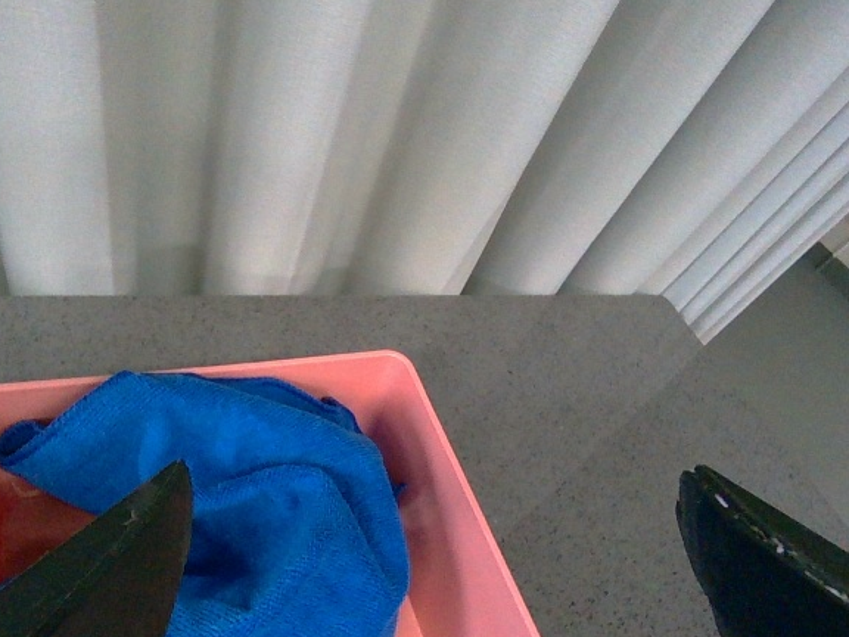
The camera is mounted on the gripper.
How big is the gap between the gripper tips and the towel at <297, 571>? 19.0 cm.
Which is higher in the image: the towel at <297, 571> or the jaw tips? The jaw tips.
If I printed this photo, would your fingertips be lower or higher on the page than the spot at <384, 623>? Higher.
